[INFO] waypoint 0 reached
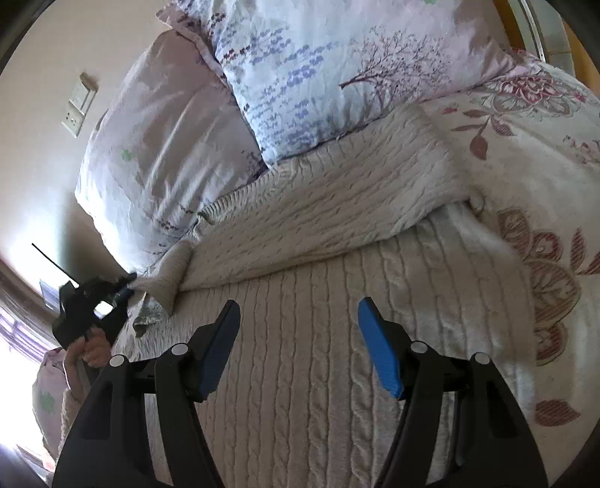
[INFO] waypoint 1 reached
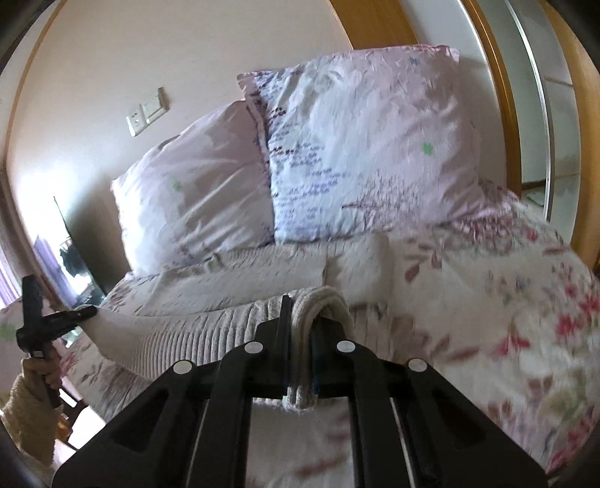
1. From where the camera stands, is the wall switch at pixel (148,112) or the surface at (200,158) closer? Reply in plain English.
Should be the surface at (200,158).
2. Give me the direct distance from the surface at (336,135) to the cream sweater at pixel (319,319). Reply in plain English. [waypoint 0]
Around 23.0 cm, point to point.
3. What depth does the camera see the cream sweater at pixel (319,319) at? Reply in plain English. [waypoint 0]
It's about 15.0 cm away.
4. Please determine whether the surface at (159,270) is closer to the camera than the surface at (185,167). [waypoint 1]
no
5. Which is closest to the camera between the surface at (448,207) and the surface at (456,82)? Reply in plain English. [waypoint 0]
The surface at (448,207) is closer to the camera.
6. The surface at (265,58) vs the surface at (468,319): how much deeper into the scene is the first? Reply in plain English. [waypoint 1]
23.1 cm farther.
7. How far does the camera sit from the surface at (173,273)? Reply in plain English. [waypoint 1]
I'd say 52.8 cm.
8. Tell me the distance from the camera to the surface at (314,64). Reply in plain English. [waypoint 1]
Close to 36.9 cm.
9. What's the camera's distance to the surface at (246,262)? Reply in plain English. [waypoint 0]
Looks like 23.9 cm.
